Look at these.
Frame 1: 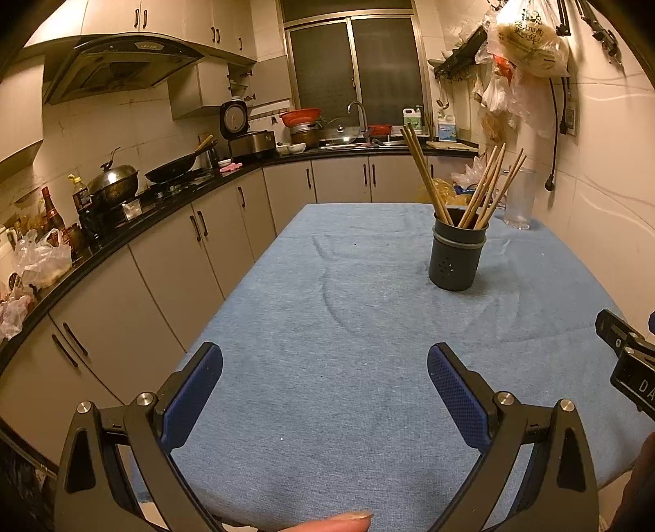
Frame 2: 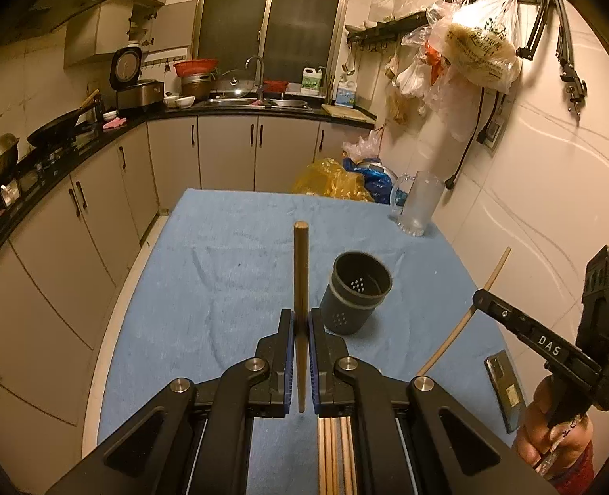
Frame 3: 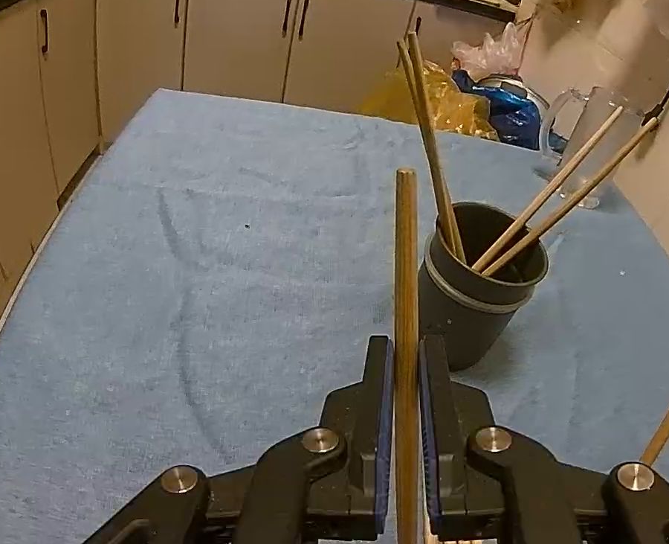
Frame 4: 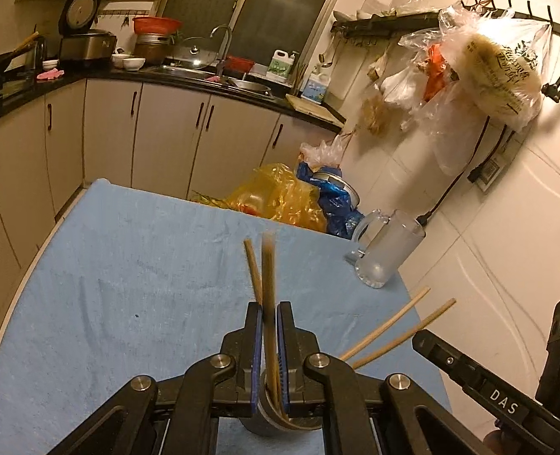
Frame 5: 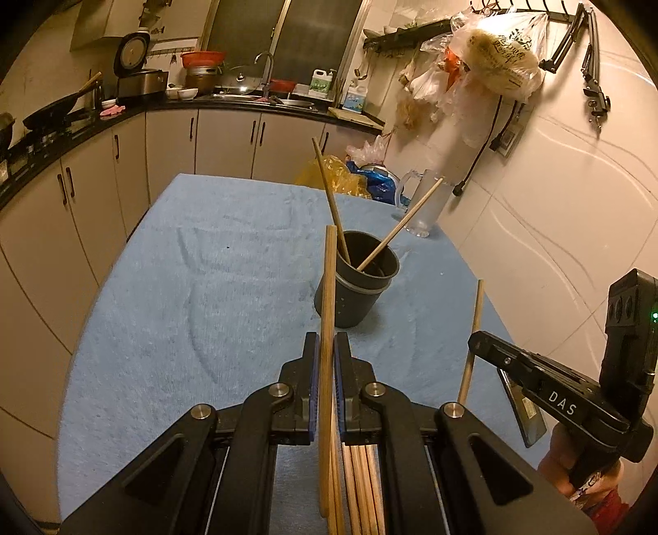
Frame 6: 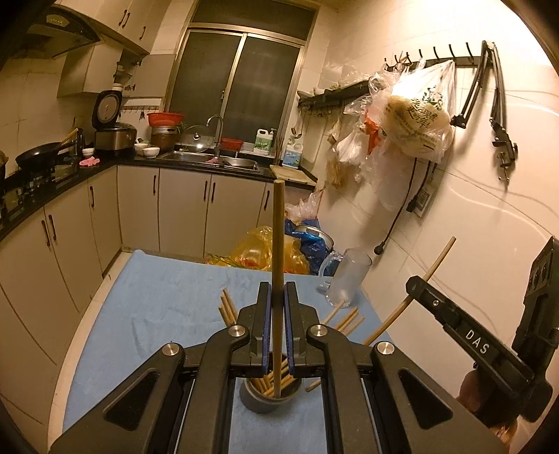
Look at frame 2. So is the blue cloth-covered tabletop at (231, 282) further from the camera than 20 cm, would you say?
Yep
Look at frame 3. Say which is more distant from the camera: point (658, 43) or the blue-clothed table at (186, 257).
Point (658, 43)
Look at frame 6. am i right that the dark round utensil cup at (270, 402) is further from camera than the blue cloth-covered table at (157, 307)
Nope
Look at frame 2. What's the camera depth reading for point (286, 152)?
141 cm
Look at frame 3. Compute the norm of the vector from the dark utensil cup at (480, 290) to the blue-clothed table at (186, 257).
23 cm
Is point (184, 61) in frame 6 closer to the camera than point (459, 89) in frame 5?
Nope
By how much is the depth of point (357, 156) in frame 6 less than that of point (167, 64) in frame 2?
39 cm
